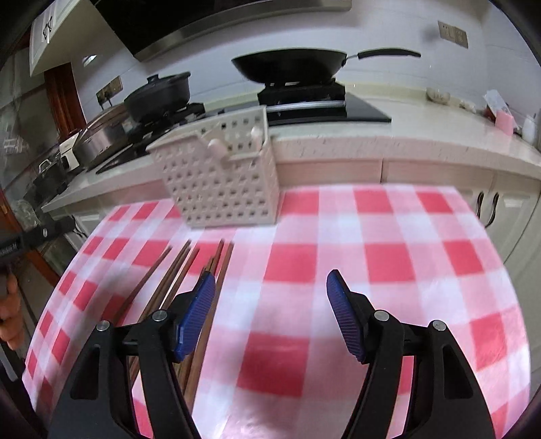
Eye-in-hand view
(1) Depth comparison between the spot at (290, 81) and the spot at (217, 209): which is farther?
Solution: spot at (290, 81)
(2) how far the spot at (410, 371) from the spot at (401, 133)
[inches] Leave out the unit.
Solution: 11.9
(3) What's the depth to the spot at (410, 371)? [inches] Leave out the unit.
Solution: 4.4
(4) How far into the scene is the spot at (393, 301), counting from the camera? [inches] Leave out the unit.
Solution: 6.6
